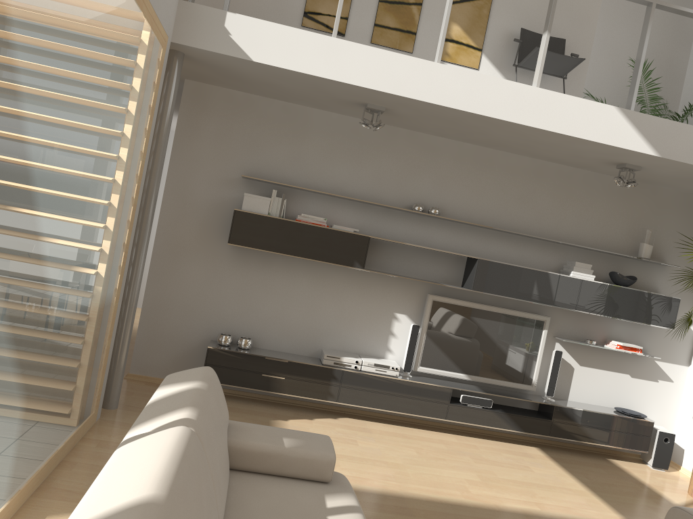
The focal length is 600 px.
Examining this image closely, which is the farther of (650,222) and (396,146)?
(650,222)

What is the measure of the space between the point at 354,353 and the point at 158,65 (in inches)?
119

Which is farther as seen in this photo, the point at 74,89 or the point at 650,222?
the point at 650,222

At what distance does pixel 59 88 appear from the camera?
2.39 meters

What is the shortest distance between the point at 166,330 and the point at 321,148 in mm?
2157

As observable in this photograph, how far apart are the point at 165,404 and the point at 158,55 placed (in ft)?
8.39

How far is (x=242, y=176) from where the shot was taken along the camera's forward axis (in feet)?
17.0

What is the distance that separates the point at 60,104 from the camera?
2423 mm

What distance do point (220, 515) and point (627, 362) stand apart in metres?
5.03

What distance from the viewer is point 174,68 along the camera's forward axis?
4.39 meters

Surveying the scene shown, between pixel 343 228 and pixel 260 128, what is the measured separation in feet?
3.86

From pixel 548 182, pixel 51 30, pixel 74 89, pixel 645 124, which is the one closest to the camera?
pixel 51 30

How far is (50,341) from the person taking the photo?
2.87 meters

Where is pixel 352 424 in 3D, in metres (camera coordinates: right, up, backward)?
(0.06, -1.45, -5.28)

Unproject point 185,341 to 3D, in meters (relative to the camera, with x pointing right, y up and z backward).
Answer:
(-1.44, -0.74, -5.39)

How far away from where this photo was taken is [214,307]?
5.41 metres

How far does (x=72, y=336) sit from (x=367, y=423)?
9.64ft

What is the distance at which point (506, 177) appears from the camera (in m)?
5.70

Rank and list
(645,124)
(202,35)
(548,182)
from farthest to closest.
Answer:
1. (548,182)
2. (645,124)
3. (202,35)

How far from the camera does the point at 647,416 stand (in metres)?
6.03

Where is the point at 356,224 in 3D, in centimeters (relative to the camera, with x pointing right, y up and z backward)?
(10, 33, -554)

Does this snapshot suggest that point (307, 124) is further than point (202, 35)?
Yes

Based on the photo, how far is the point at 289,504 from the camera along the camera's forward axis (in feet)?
8.29
